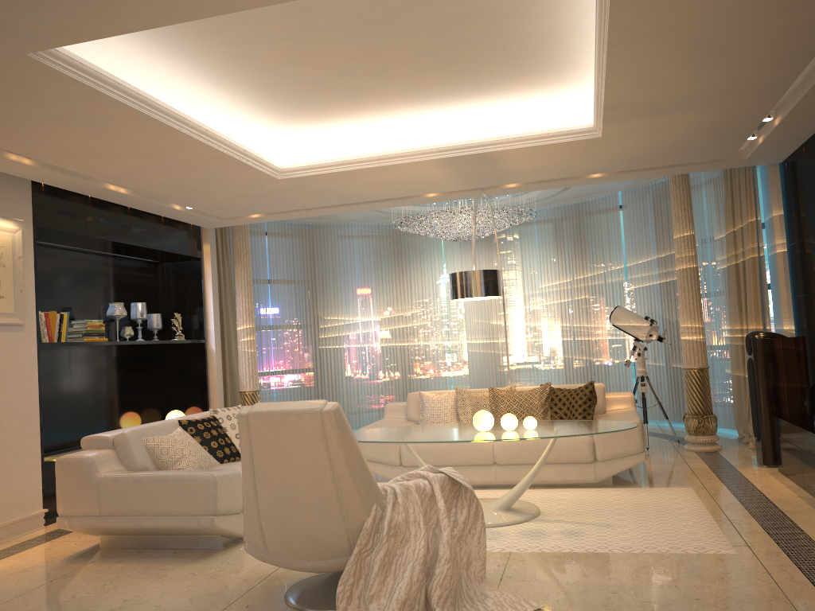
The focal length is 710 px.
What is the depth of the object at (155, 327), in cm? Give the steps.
Endpoints: (154, 313), (155, 340)
True size ≈ 29.0 cm
Size in the image = √((155 − 154)² + (340 − 313)²) = 27 px
Depth = focal length × true size / size in the image = 710 × 29.0 / 27 = 762.6 cm
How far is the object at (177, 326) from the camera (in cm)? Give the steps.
Endpoints: (175, 312), (179, 340)
True size ≈ 29.6 cm
Size in the image = √((179 − 175)² + (340 − 312)²) = 28 px
Depth = focal length × true size / size in the image = 710 × 29.6 / 28 = 750.6 cm
